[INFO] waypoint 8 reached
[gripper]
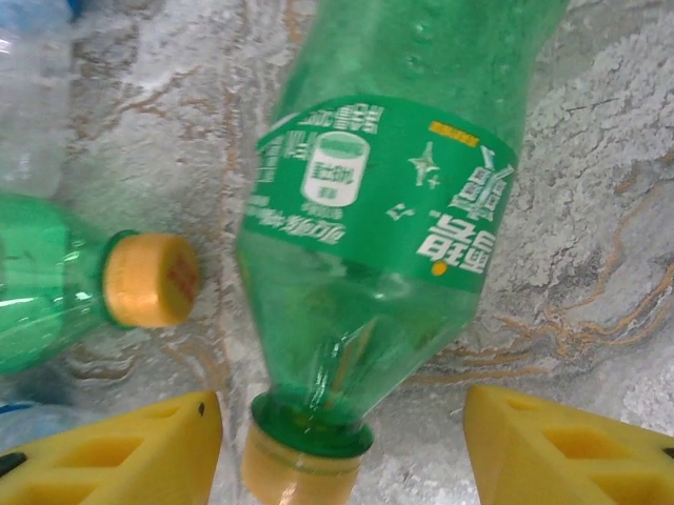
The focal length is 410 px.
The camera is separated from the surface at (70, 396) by 161 mm.
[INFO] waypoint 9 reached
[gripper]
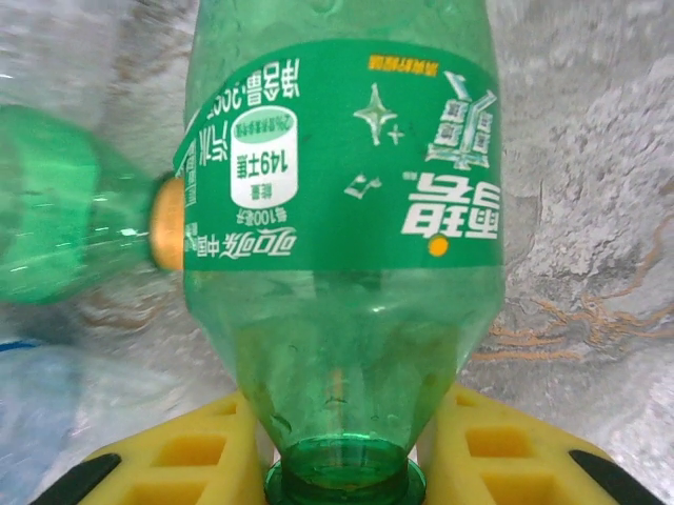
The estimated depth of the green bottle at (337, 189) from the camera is 55 mm.
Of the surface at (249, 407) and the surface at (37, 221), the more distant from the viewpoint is the surface at (37, 221).
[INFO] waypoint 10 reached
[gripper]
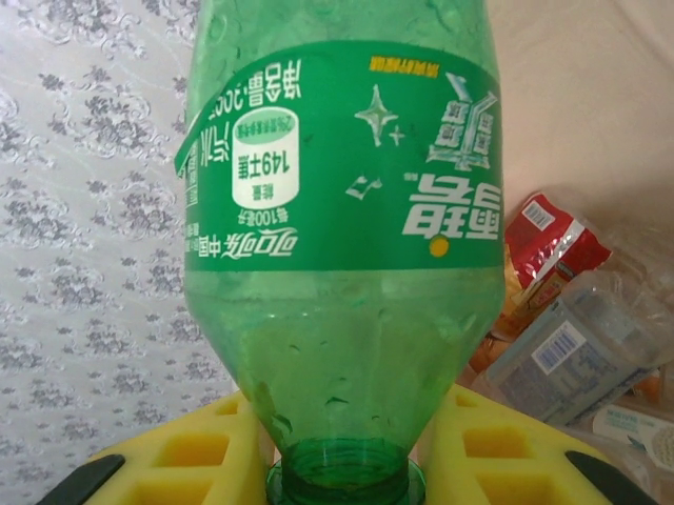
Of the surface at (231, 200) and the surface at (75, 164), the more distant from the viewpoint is the surface at (75, 164).
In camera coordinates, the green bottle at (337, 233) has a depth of 57 mm.
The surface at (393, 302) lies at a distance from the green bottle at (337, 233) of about 13 mm.
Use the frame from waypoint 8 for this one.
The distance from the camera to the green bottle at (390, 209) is 75 mm.
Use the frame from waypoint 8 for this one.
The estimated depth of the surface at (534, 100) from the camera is 126 mm.
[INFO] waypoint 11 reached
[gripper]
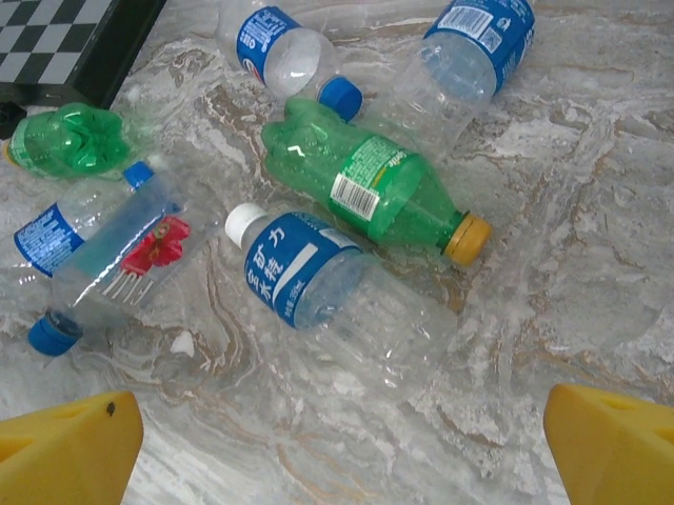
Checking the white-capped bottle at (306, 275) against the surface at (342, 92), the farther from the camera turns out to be the surface at (342, 92).
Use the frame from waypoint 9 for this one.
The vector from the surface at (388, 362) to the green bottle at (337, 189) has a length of 26 mm.
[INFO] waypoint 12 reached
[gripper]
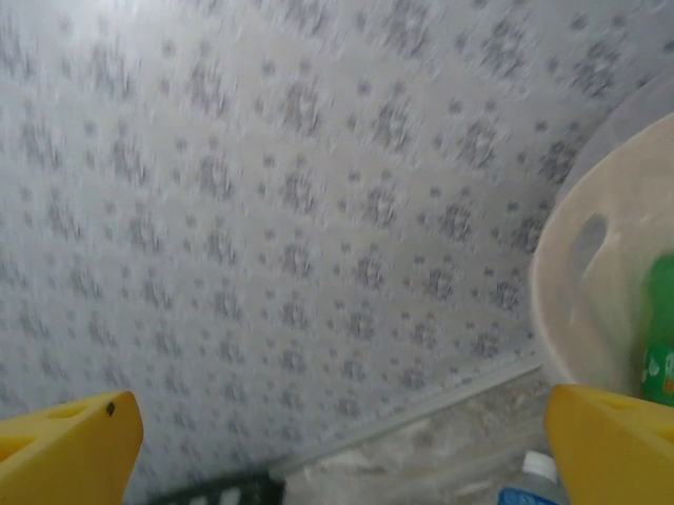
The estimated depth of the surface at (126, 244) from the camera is 469 mm.
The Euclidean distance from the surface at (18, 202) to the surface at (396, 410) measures 555 mm.
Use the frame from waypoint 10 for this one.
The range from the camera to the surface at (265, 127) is 58 mm.
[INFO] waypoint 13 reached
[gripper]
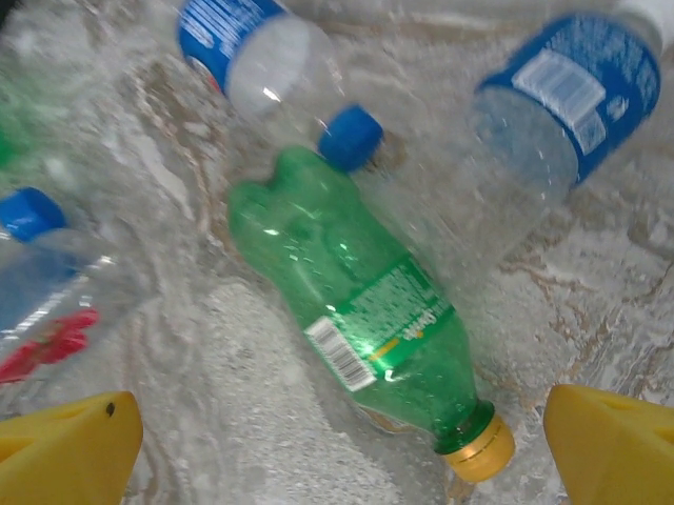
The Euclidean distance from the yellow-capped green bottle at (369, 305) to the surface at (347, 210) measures 41 mm.
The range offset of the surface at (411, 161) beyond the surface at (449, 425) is 60 mm.
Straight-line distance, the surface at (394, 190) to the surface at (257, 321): 101 mm.
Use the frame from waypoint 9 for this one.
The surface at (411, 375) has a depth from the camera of 63 mm.
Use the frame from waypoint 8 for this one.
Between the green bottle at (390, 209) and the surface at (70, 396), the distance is 158 mm.
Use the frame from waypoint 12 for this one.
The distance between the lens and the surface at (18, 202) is 440 mm.
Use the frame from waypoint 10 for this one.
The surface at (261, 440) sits 70 mm from the camera.
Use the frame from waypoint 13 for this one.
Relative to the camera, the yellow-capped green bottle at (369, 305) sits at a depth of 156 mm.
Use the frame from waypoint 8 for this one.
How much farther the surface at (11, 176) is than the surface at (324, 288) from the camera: 95 mm.
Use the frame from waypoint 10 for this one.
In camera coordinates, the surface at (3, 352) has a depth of 426 mm.
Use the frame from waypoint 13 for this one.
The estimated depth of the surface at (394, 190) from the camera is 214 mm.
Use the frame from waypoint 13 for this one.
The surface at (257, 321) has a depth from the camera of 224 mm.
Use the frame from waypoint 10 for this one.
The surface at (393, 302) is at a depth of 58 mm.
